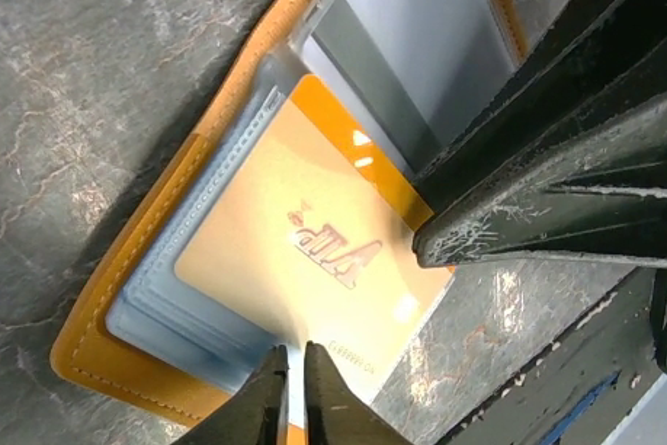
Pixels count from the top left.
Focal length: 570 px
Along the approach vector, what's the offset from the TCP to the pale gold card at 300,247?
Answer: 1.6 cm
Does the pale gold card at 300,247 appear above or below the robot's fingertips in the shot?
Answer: Above
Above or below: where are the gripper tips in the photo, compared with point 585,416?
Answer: Above
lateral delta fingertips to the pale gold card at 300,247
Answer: Right: 0.2 cm
